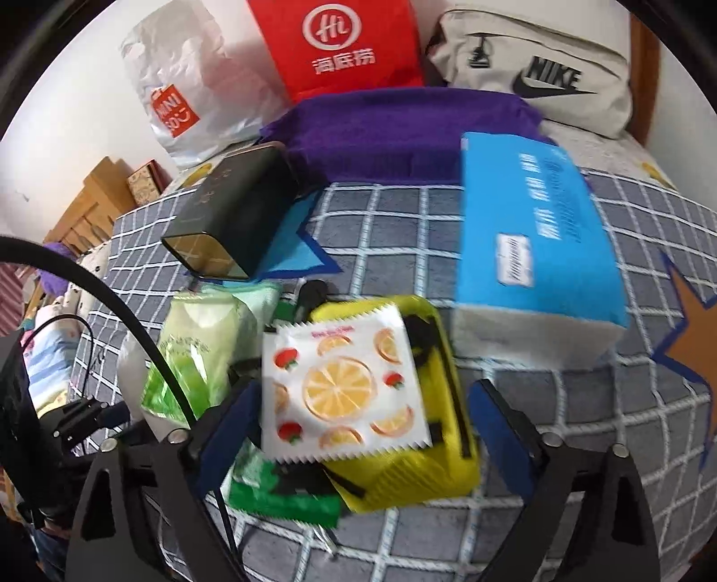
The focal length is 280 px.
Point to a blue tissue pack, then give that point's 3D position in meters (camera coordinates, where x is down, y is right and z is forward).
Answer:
(538,237), at (-0.030, 0.079, 0.105)

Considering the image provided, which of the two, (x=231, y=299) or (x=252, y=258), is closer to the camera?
(x=231, y=299)

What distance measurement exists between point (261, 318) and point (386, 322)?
9.1 centimetres

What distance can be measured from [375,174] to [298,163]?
0.245 feet

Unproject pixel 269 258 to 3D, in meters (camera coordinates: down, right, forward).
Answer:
(-0.038, -0.079, 0.217)

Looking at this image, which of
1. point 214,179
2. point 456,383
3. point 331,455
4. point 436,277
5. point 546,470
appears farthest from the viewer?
point 214,179

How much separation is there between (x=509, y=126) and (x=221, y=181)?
32.1 centimetres

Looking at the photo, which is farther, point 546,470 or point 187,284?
point 187,284

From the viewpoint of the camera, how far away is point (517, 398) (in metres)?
0.124

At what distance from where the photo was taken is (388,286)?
0.588ft

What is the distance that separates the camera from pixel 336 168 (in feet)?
0.768

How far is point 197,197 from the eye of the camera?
0.194 m

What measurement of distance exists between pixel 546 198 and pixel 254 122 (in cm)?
44.9

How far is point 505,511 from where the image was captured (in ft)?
0.316

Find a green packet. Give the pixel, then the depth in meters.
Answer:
(287, 493), 0.100 meters

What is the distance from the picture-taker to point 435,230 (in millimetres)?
197

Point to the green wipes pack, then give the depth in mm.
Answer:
[197,345], 120 mm

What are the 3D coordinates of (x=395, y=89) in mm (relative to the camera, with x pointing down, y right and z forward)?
(-313, 46, 310)

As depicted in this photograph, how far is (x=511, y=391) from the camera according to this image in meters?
0.126

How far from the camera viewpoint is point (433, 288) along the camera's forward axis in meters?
0.172

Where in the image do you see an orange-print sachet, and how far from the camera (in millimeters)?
(343, 385), 105 millimeters

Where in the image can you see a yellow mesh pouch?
(435,427)
